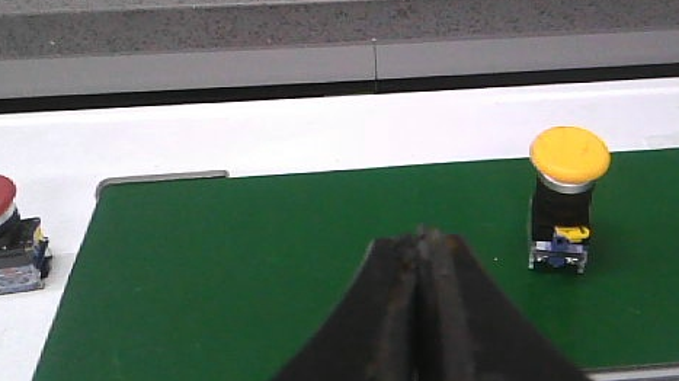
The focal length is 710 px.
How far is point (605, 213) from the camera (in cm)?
41.8
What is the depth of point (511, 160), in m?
0.455
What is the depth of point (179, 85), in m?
0.608
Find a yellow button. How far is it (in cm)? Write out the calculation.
Location: (567, 153)
Opposite edges: (531, 155), (609, 155)
Apparent span = 609 - 531 = 78 px
Real span ~ 3.9 cm
Distance from the camera = focal length * real span / apparent span = 710 * 3.9 / 78 = 35.5 cm
